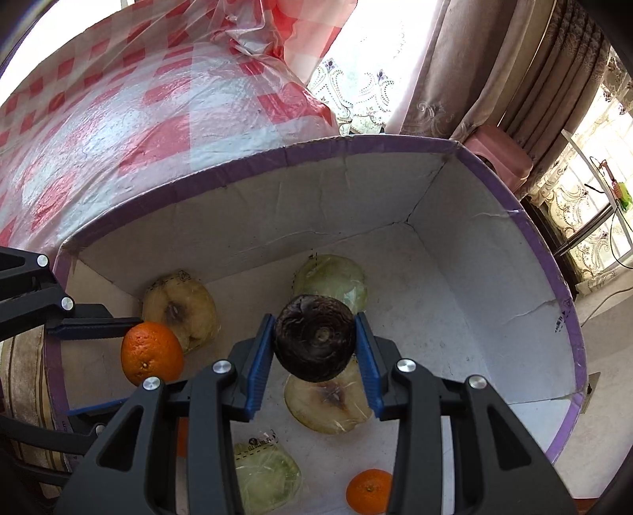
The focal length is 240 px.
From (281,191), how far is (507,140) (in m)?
1.078

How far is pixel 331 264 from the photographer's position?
0.630ft

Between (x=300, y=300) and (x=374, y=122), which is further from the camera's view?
(x=374, y=122)

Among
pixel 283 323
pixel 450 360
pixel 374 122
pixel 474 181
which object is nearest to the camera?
pixel 283 323

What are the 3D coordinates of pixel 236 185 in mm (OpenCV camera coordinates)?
(-45, -43, 131)

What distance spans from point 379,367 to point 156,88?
1.053ft

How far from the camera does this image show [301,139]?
13.7 centimetres

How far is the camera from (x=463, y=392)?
6.2cm

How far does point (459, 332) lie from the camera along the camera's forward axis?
204 mm

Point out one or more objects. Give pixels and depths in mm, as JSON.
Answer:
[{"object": "dark round fruit", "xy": [315, 343], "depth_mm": 104}]

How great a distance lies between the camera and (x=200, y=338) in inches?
6.20

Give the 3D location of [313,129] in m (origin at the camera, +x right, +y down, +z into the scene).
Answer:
(-0.001, -0.086, 0.144)

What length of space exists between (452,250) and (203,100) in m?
0.269

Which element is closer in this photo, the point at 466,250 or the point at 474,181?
the point at 474,181

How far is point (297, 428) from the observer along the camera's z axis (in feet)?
0.517

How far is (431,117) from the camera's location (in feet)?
2.503

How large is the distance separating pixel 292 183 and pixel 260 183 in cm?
2.2

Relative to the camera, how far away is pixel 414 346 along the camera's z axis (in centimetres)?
19.7
